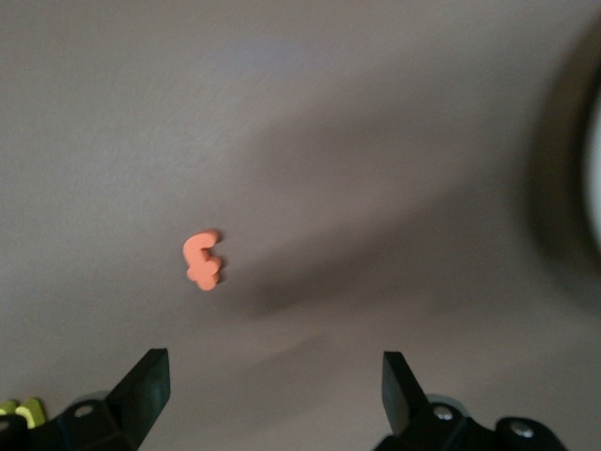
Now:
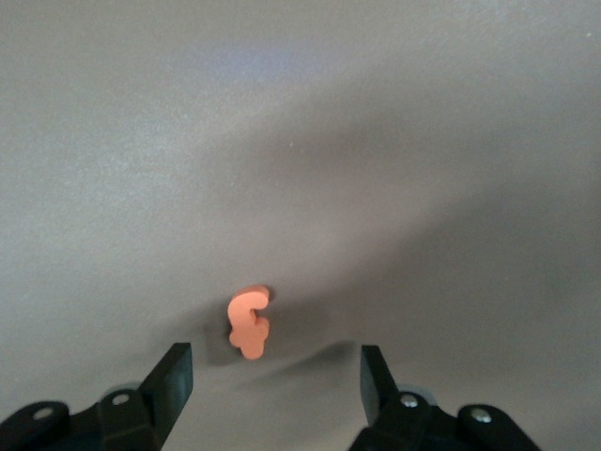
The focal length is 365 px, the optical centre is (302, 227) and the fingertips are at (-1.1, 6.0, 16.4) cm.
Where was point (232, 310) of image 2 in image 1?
[187, 250]
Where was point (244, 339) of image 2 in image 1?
[199, 274]
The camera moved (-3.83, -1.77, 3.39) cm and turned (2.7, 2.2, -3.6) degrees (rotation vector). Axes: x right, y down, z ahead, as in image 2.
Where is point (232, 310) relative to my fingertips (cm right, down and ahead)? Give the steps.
Same point in image 1: (187, 250)
Lens distortion: small
Without the rotation = (187, 250) rotated by (-2.7, -2.2, 3.6) degrees = (169, 260)
Disparity in x = 169 - 232 = -63 px
Pixels from centre = 169 - 302 = -133 px
Depth = (focal length * move right - pixels from centre * move ahead) / disparity = (365 * (-3.83) - (-133) * 3.39) / (-63) = (-1397.95 - (-450.87)) / (-63) = -947.08 / (-63) = 15.0 cm
Right of the camera = (x - centre x) * depth / focal length = (232 - 302) * 15.0 / 365 = -2.9 cm
Down from the camera = (y - centre y) * depth / focal length = (310 - 227) * 15.0 / 365 = 3.4 cm
From the fingertips = (right, down, depth) - fingertips = (-2.9, 3.4, 15.0) - (-1.1, 6.0, 16.4) = (-1.8, -2.6, -1.4) cm
If I closed now, would that point be between the fingertips? no
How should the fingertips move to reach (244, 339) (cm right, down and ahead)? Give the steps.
Same point in image 1: (199, 274)
Lens distortion: small
Without the rotation = (199, 274) rotated by (-2.7, -2.2, 3.6) degrees = (180, 285)
Disparity in x = 180 - 244 = -64 px
Pixels from centre = 180 - 302 = -122 px
Depth = (focal length * move right - pixels from centre * move ahead) / disparity = (365 * (-3.83) - (-122) * 3.39) / (-64) = (-1397.95 - (-413.58)) / (-64) = -984.37 / (-64) = 15.4 cm
Right of the camera = (x - centre x) * depth / focal length = (244 - 302) * 15.4 / 365 = -2.4 cm
Down from the camera = (y - centre y) * depth / focal length = (339 - 227) * 15.4 / 365 = 4.7 cm
From the fingertips = (right, down, depth) - fingertips = (-2.4, 4.7, 15.4) - (-1.1, 6.0, 16.4) = (-1.3, -1.3, -1.0) cm
If I closed now, would that point be between the fingertips? maybe
